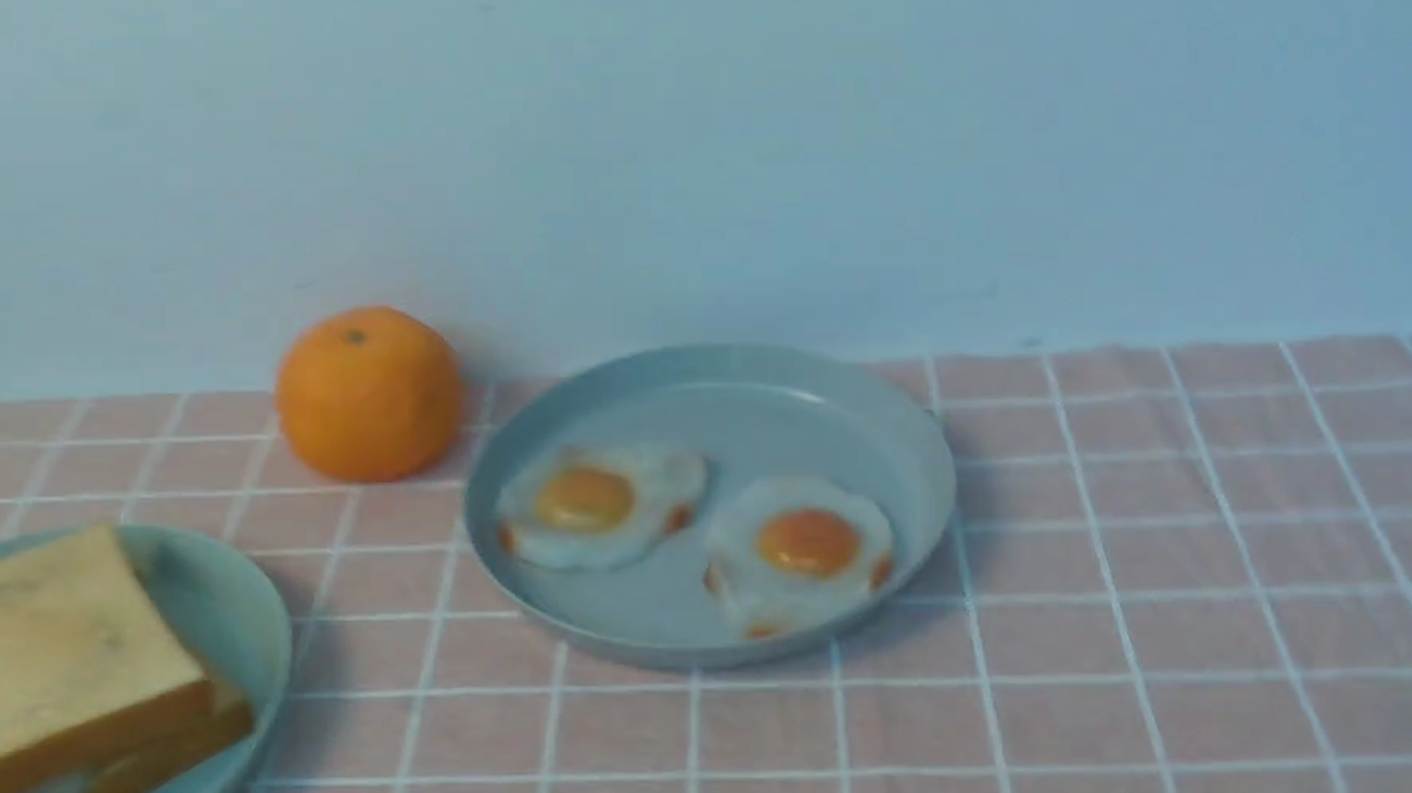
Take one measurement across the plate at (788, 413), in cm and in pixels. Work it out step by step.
Real size ≈ 18.1 cm
Opposite edges: (464, 507), (952, 507)
Size in pixels = 952 - 464 = 488 px
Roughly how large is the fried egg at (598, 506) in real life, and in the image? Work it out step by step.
Real size ≈ 7.8 cm
Opposite edges: (497, 512), (698, 502)
Size in pixels = √((698 - 497)² + (512 - 502)²) = 201 px
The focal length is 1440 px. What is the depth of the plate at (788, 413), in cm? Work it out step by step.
Distance from the camera = focal length · real size / size in pixels = 1440 · 18.1 / 488 = 53.4 cm
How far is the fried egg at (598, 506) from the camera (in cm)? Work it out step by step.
Distance from the camera = focal length · real size / size in pixels = 1440 · 7.8 / 201 = 55.9 cm
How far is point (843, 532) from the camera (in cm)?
52.7
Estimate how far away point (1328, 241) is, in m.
0.56
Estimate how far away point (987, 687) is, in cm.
47.4
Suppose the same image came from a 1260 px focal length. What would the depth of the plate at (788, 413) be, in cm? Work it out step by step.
Distance from the camera = focal length · real size / size in pixels = 1260 · 18.1 / 488 = 46.7 cm
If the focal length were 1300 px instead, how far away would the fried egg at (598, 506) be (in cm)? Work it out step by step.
Distance from the camera = focal length · real size / size in pixels = 1300 · 7.8 / 201 = 50.4 cm
